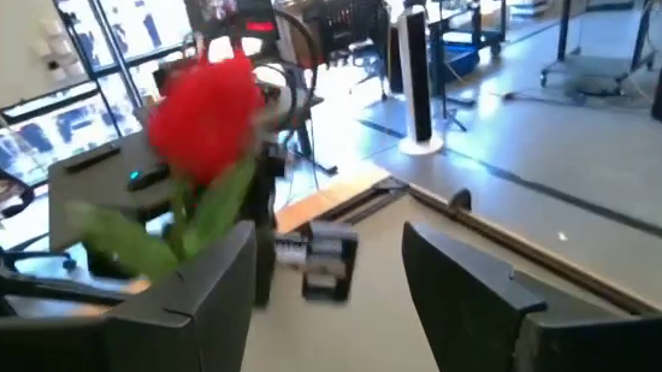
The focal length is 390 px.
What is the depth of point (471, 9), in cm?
370.9
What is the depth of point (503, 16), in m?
4.120
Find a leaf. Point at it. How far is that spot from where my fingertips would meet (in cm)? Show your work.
Where the fingertips would meet: pixel (339, 237), depth ≈ 10.9 cm
Leaf: pixel (118, 237), depth ≈ 24.9 cm
Ahead = object depth - fingertip depth = 24.9 - 10.9 = 14.0 cm
Right of the fingertips ≈ -12.8 cm
Down from the fingertips ≈ 2.5 cm
Straight-line distance = √(ahead² + right² + down²) = √(14.0² + (-12.8)² + 2.5²) = 19.1 cm
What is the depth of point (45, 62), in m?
2.742
